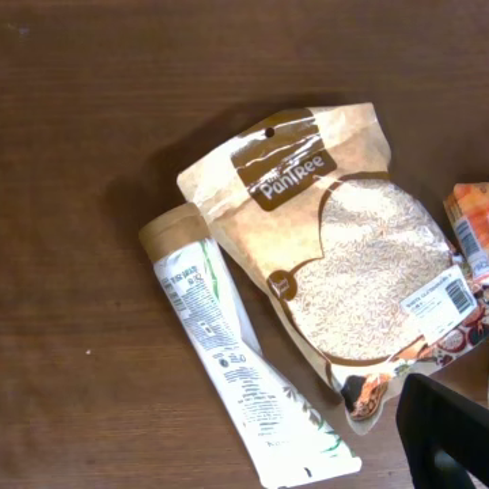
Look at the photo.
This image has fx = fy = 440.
Q1. In a pixel editor, which arrow, right or left, would you hold to drag a marker placed on the white tube over to the lid?
A) right
B) left
A1. B

Q2. A mislabeled point sits on the brown rice pouch although it was supposed to mark the lid. Is the mistake an offset to the left or right?
A) right
B) left
A2. A

Q3. Does the left side of the frame lie nearer to the brown rice pouch than the right side does?
A) no
B) yes
A3. A

Q4. If the robot must leave behind whichever item appears nearer the top of the photo, which of the white tube or the brown rice pouch does it take?
A) the white tube
B) the brown rice pouch
A4. A

